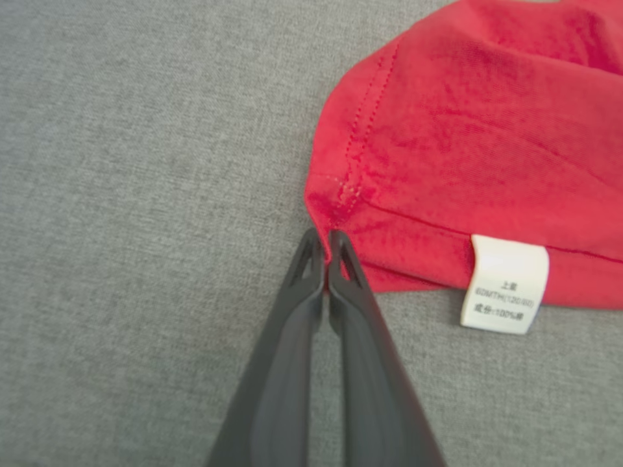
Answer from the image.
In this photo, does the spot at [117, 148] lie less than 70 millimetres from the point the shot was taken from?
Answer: no
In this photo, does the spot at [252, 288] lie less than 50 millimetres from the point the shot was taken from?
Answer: no
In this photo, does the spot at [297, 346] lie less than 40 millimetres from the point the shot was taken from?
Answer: no
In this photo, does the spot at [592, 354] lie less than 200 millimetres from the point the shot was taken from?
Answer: yes
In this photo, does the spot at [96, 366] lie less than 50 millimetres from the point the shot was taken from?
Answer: no
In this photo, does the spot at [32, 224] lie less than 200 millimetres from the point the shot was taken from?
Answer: yes
